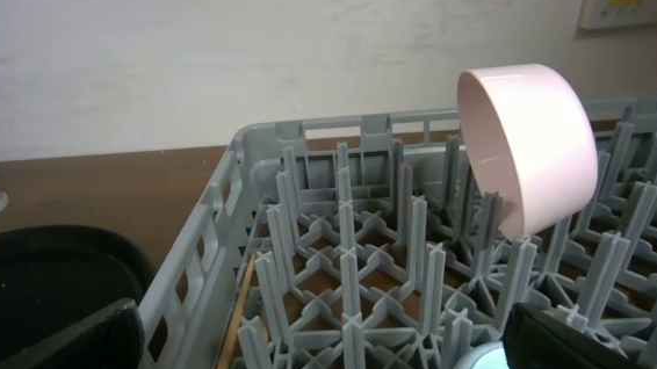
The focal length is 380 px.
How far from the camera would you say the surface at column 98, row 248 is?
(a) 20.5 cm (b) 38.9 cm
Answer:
(b)
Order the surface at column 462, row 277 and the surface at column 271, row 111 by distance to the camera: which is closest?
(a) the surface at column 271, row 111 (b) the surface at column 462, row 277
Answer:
(b)
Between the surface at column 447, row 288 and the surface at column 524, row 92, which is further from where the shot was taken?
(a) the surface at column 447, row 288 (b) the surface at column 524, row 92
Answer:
(a)
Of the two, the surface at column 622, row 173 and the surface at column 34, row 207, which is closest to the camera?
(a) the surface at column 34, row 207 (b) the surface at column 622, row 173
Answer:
(b)
